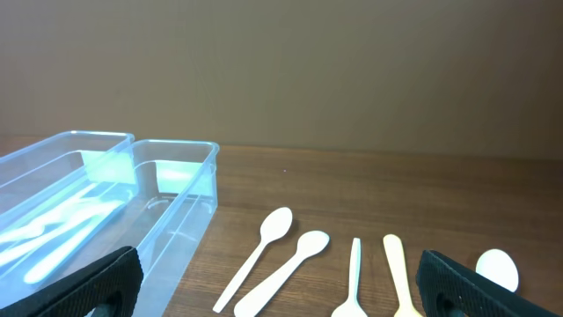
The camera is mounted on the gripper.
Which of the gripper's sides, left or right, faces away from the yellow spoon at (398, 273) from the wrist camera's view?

left

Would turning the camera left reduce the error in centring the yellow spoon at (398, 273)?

no

